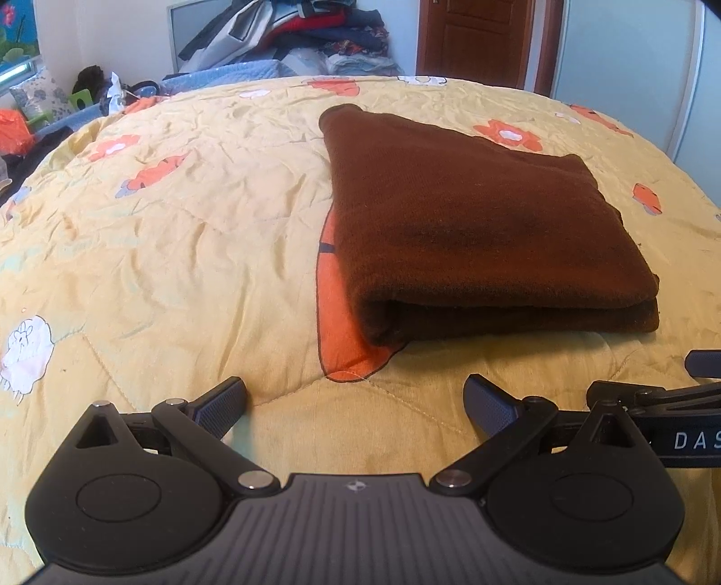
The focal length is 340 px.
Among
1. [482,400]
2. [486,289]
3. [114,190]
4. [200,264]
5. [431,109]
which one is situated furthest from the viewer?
[431,109]

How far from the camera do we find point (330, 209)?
24.1 centimetres

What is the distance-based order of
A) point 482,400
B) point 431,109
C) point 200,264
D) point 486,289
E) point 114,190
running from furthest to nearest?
point 431,109 > point 114,190 > point 200,264 > point 486,289 > point 482,400

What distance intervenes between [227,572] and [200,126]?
49.7cm

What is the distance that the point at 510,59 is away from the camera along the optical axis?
6.270 feet

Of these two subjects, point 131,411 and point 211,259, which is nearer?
point 131,411

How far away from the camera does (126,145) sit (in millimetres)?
380

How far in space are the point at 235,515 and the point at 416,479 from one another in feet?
0.12

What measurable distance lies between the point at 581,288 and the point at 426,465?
11.3cm

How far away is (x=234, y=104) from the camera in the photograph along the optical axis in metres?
0.46

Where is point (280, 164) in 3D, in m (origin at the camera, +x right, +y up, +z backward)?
(-0.071, 0.127, -0.295)

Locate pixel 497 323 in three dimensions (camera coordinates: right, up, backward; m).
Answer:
(0.070, -0.012, -0.156)

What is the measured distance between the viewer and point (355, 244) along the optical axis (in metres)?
0.16

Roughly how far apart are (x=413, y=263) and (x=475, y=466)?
0.320 feet

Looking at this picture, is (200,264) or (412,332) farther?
(200,264)

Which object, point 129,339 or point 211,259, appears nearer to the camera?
point 129,339

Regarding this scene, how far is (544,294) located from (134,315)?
8.80 inches

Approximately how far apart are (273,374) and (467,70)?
269.8 centimetres

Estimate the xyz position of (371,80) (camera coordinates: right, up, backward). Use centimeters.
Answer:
(3.1, 43.1, -56.4)

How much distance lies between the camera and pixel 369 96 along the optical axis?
18.51 inches

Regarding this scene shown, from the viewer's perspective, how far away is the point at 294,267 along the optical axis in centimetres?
20.0

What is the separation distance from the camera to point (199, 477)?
2.22 inches

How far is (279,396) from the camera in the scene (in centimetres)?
14.5
